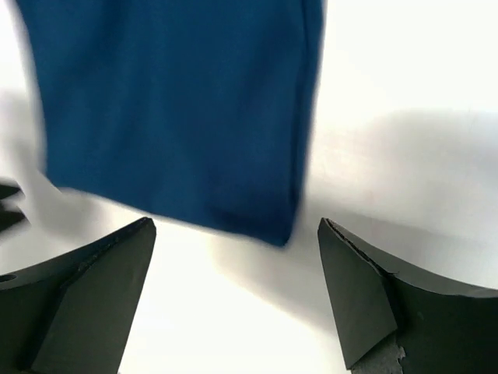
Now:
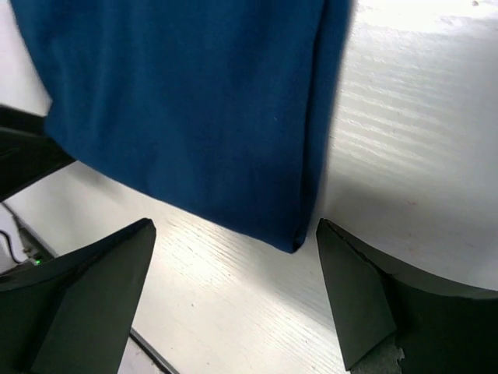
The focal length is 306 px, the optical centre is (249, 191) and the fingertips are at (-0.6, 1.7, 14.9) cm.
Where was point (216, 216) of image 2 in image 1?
[216, 221]
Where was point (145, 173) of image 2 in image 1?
[148, 192]
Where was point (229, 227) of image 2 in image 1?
[226, 229]
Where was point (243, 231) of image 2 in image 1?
[240, 230]
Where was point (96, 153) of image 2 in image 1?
[99, 180]
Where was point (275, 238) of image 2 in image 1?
[267, 233]
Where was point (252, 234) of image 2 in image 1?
[248, 232]
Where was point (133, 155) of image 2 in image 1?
[137, 178]
